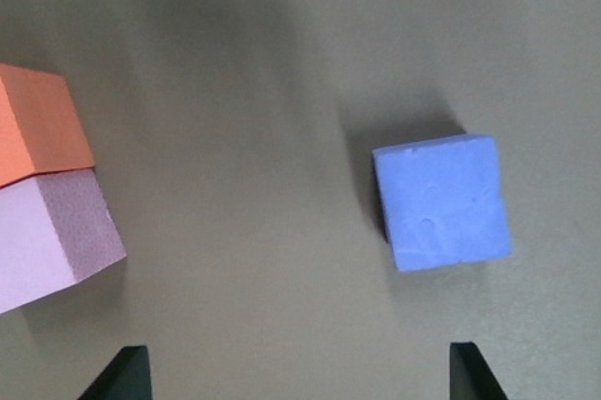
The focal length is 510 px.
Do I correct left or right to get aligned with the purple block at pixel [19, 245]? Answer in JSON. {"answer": "left"}
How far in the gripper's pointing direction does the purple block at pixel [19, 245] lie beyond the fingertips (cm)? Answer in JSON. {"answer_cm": 9.8}
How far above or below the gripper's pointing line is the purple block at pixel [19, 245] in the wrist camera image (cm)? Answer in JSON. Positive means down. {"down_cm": -0.7}
